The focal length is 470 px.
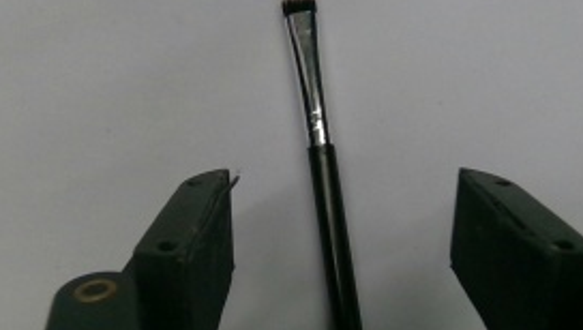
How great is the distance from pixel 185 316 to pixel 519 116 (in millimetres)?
107

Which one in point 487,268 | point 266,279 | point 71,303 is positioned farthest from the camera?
point 266,279

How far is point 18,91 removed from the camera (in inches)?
5.62

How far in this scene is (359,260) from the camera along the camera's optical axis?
12.4cm

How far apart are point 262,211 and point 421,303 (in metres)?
0.05

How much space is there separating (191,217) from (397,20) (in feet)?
0.30

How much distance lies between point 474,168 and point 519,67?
33 millimetres

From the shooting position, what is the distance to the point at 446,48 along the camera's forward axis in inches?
5.35

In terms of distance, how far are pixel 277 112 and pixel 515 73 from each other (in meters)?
0.07

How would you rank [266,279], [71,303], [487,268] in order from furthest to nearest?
[266,279] > [487,268] > [71,303]

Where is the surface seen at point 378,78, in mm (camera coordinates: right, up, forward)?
(25, 25, 136)

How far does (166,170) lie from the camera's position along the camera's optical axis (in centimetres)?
13.4

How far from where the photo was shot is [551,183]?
12.5 cm

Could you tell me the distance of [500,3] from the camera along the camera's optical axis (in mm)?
138

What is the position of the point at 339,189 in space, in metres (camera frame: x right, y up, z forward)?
(0.013, -0.007, 0.128)

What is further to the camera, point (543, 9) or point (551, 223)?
point (543, 9)

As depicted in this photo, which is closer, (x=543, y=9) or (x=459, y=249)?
(x=459, y=249)

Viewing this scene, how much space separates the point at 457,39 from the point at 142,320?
116 millimetres

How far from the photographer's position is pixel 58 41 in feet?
0.48

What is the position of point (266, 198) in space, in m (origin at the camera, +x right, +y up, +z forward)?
(-0.007, -0.009, 0.130)

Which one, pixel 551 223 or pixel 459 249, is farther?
pixel 459 249

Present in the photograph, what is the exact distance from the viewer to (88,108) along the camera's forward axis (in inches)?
5.51

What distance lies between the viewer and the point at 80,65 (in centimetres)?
14.3
